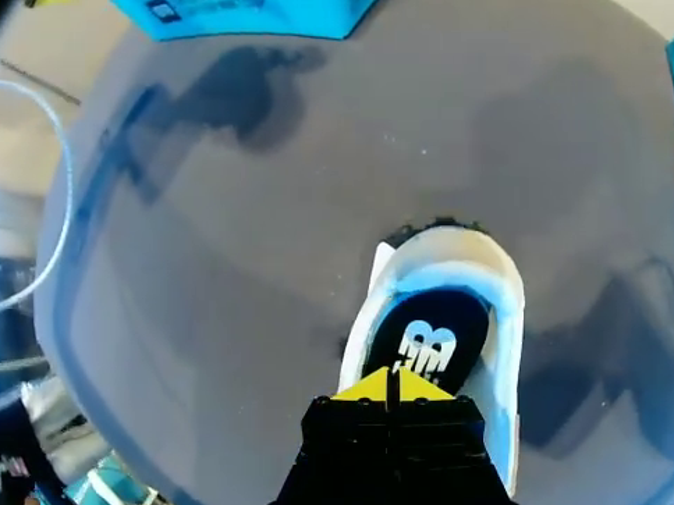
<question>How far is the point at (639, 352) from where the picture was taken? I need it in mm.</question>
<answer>Its depth is about 151 mm.</answer>
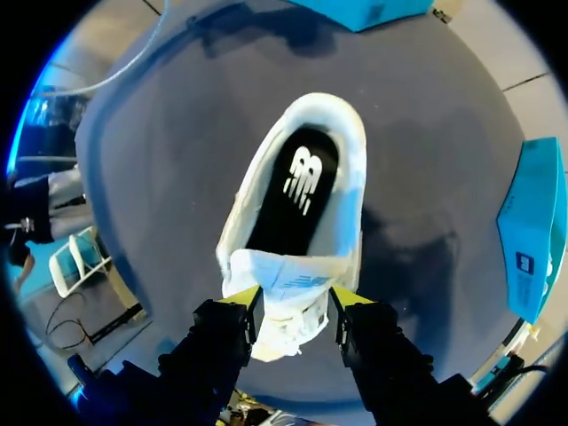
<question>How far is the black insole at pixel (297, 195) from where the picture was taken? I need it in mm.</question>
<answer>Its depth is about 177 mm.</answer>
